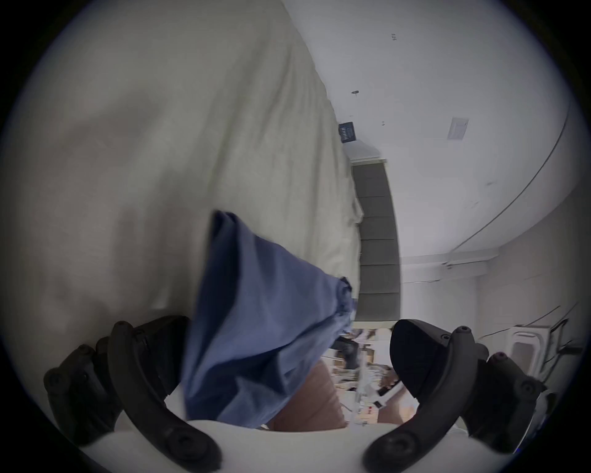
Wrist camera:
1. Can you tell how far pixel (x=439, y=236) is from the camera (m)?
Looks like 2.68 m.
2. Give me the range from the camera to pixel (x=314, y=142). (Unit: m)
Looks like 0.33 m.
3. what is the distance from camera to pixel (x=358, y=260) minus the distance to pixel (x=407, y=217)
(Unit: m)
-1.22 m, approximately.
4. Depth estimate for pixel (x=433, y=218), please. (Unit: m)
Close to 2.07 m.
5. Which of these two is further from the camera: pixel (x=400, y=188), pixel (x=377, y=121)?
Farther: pixel (x=400, y=188)
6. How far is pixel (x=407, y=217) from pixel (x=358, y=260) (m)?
They're about 1.79 m apart.
